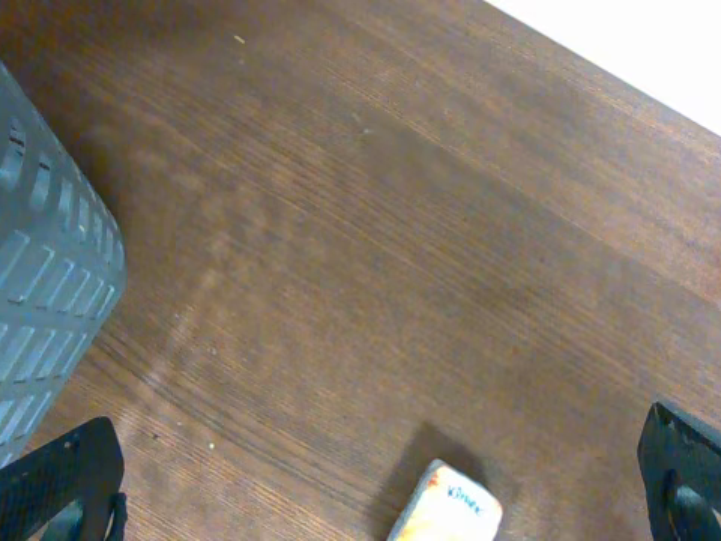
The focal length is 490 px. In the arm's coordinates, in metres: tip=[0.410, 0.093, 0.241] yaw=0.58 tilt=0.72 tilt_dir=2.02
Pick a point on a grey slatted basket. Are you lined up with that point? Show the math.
Grey slatted basket: at (5, 248)
Spot straight below the gripper: (324, 410)
Offset right in the image ~ -0.124 m
Offset up in the image ~ 0.060 m
Image right, in the arm's axes = (cos(yaw), sin(yaw)) = (cos(0.58), sin(0.58)) = (0.836, 0.548)
Image up, in the arm's axes = (-sin(yaw), cos(yaw)) = (-0.548, 0.836)
Move = offset right * image right + offset up * image up = -0.124 * (0.836, 0.548) + 0.060 * (-0.548, 0.836) = (-0.137, -0.018) m
New position = tip + move = (0.410, 0.093) + (-0.137, -0.018) = (0.273, 0.075) m
Length of the move = sqrt((-0.137)**2 + (-0.018)**2) = 0.138 m
Lined up (within 0.02 m)? 0.138 >= 0.02, so no
